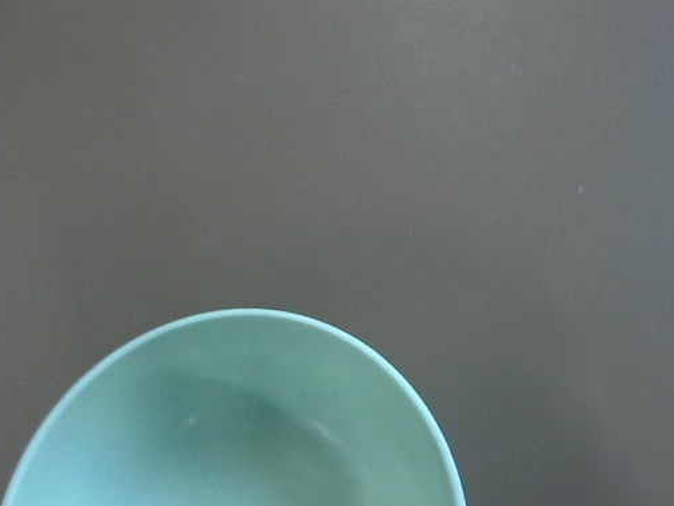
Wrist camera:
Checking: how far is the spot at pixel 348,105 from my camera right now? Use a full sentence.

The spot at pixel 348,105 lies at roughly 0.29 metres from the camera.

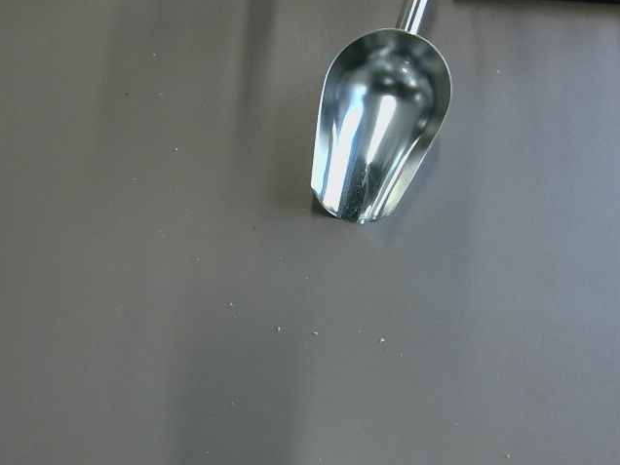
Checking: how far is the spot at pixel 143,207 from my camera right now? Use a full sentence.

The spot at pixel 143,207 lies at roughly 0.38 metres from the camera.

